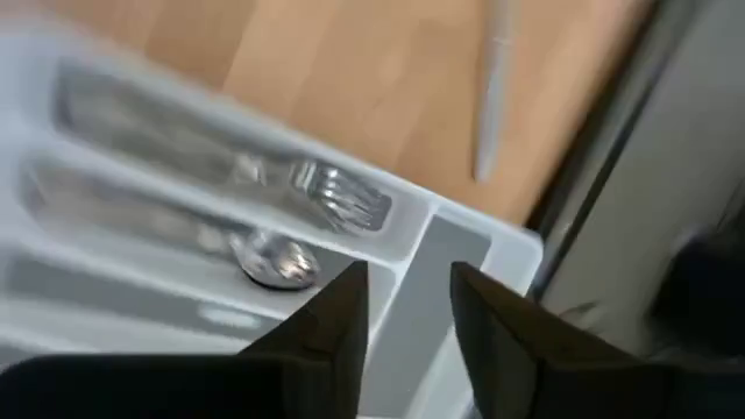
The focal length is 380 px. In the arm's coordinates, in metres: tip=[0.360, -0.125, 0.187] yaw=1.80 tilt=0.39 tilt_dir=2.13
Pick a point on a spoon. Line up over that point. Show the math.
Spoon: at (275, 258)
Where the gripper would land: (299, 185)
Gap right in the picture ≈ -0.021 m
Gap up in the picture ≈ -0.050 m
Picture right, in the arm's axes = (cos(yaw), sin(yaw)) = (cos(1.80), sin(1.80)) = (-0.227, 0.974)
Picture up, in the arm's axes = (-sin(yaw), cos(yaw)) = (-0.974, -0.227)
Move = gap right × picture right + gap up × picture up = -0.021 × (-0.227, 0.974) + (-0.050) × (-0.974, -0.227) = (0.053, -0.009) m
Goal = tip + move = (0.360, -0.125) + (0.053, -0.009) = (0.413, -0.134) m
Distance to move = √(0.053² + (-0.009)²) = 0.054 m
Lined up to begin with (within 0.02 m)? 0.054 ≥ 0.02, so no
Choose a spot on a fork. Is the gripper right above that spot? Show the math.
Fork: at (338, 196)
Where the gripper would land: (299, 185)
Gap right in the picture ≈ 0.027 m
Gap up in the picture ≈ -0.008 m
Picture right, in the arm's axes = (cos(yaw), sin(yaw)) = (cos(1.80), sin(1.80)) = (-0.227, 0.974)
Picture up, in the arm's axes = (-sin(yaw), cos(yaw)) = (-0.974, -0.227)
Move = gap right × picture right + gap up × picture up = 0.027 × (-0.227, 0.974) + (-0.008) × (-0.974, -0.227) = (0.002, 0.028) m
Goal = tip + move = (0.360, -0.125) + (0.002, 0.028) = (0.362, -0.097) m
Distance to move = √(0.002² + 0.028²) = 0.028 m
Lined up (within 0.02 m)? 0.028 ≥ 0.02, so no
